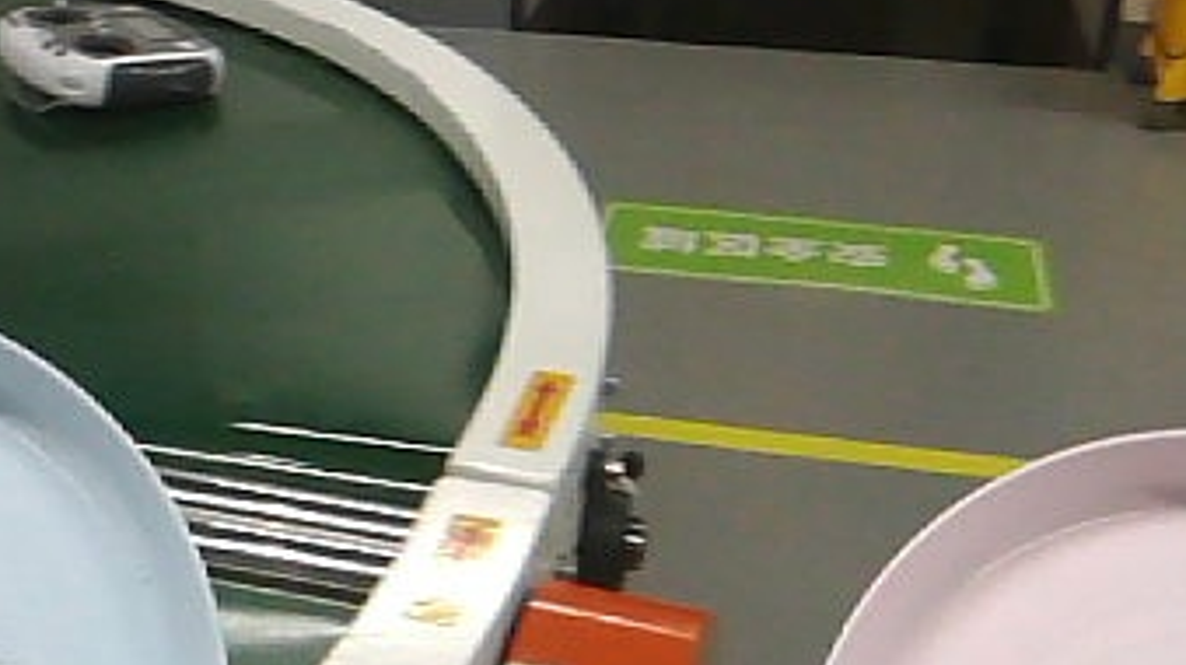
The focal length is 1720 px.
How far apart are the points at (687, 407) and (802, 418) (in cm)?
152.6
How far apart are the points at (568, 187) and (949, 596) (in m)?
0.89
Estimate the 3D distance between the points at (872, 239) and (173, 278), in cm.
200.1
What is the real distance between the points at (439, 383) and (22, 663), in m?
0.68
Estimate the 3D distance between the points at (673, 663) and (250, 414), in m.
0.34
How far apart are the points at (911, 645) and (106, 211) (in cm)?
95.9
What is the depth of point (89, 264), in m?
1.18
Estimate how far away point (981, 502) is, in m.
0.38
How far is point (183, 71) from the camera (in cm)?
138.3
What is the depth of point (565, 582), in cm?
79.4
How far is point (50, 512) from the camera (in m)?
0.36
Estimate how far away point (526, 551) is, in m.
0.81
